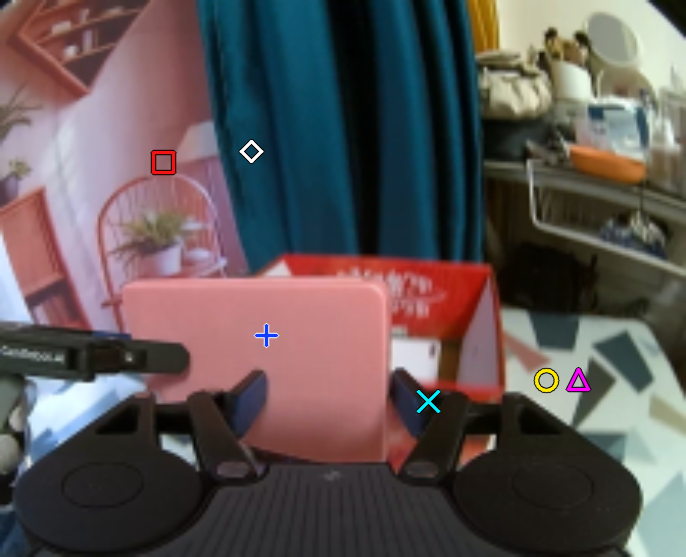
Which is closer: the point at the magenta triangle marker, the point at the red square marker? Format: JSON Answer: {"answer": "point at the magenta triangle marker"}
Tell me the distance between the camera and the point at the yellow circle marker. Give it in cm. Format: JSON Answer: {"answer_cm": 33.6}
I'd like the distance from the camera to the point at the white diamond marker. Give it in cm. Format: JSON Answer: {"answer_cm": 51.4}
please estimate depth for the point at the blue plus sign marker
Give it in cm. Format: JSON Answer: {"answer_cm": 13.9}
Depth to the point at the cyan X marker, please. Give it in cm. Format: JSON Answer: {"answer_cm": 9.3}
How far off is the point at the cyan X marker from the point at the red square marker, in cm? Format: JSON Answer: {"answer_cm": 102.1}
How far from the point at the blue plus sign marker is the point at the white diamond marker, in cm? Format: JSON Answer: {"answer_cm": 47.9}
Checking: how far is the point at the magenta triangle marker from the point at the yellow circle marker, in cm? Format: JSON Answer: {"answer_cm": 5.2}
